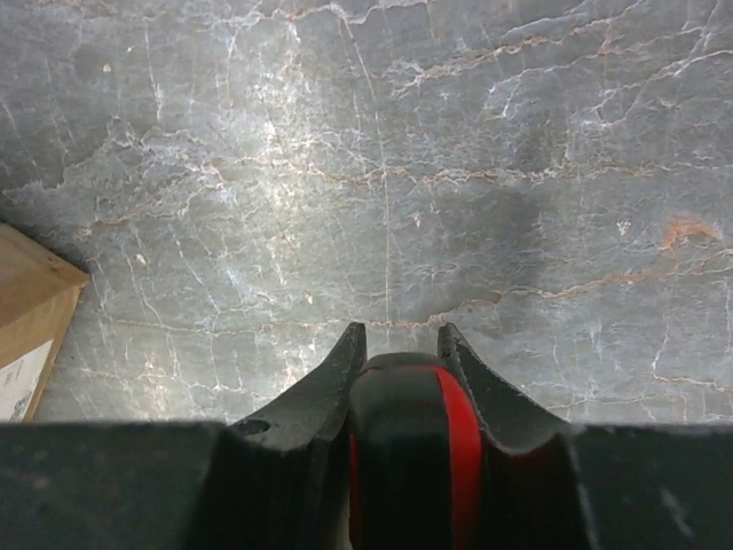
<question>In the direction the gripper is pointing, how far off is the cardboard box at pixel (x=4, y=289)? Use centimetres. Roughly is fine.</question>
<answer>3 cm</answer>
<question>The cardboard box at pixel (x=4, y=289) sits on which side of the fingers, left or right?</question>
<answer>left</answer>
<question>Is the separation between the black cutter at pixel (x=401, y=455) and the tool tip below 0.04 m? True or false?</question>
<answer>false</answer>
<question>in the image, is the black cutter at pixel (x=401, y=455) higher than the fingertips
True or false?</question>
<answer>false</answer>
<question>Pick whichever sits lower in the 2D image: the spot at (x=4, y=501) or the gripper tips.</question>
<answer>the spot at (x=4, y=501)</answer>
